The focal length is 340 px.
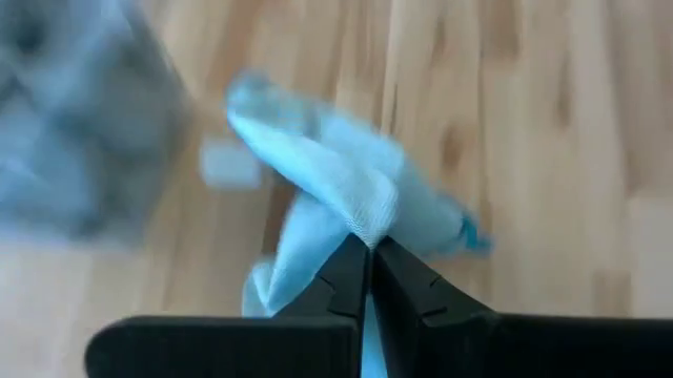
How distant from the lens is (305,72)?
0.309 m

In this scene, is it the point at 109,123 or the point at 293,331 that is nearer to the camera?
the point at 293,331

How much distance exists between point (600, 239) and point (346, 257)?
0.286m

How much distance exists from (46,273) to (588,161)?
45.0 cm

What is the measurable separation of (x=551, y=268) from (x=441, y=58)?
20.5 cm

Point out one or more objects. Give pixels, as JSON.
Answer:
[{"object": "light blue towel", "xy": [347, 194]}]

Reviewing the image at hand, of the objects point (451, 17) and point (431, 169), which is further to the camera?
point (451, 17)

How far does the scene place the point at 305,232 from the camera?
116 mm

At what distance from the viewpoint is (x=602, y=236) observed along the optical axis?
0.275 metres

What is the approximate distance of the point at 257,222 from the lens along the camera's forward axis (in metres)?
0.273

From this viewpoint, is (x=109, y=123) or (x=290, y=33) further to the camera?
(x=290, y=33)

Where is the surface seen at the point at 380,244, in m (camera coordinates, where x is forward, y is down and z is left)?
(0.093, 0.014, -0.011)

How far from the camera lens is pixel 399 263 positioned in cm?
8.0

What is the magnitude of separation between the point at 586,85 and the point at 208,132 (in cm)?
34.4

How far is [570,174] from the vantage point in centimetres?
28.8

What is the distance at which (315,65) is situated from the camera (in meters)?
0.311

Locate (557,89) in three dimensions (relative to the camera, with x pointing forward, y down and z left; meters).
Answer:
(0.309, -0.094, -0.201)

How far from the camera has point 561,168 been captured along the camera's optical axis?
290mm
